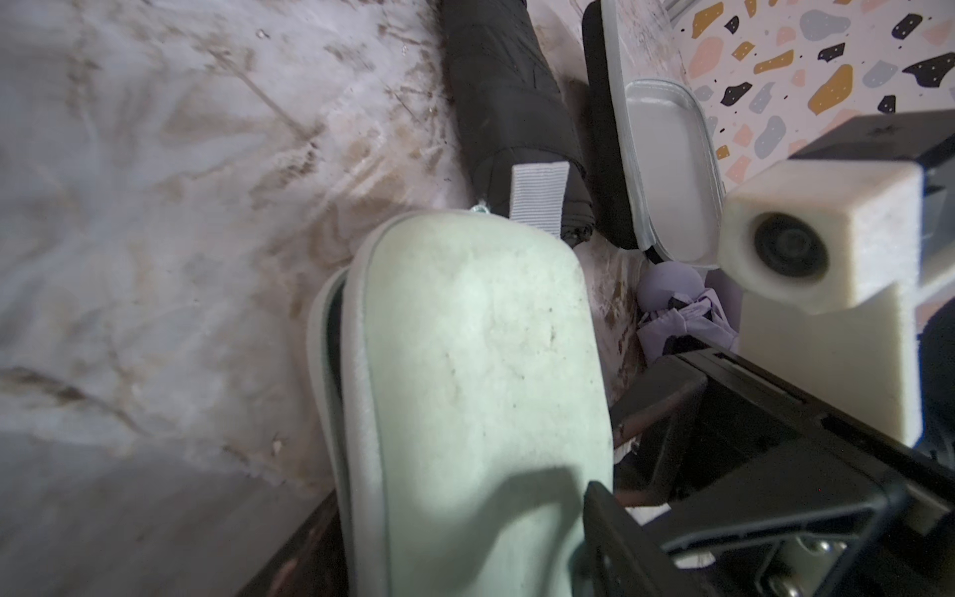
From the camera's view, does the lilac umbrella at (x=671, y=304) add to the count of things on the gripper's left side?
no
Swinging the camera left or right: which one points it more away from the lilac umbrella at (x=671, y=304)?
left
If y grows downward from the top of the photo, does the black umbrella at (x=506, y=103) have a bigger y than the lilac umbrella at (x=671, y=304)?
no
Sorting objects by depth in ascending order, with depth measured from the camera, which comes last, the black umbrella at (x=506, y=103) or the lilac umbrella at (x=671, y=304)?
the lilac umbrella
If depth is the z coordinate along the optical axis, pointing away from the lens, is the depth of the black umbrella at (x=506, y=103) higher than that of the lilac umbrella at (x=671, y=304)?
no
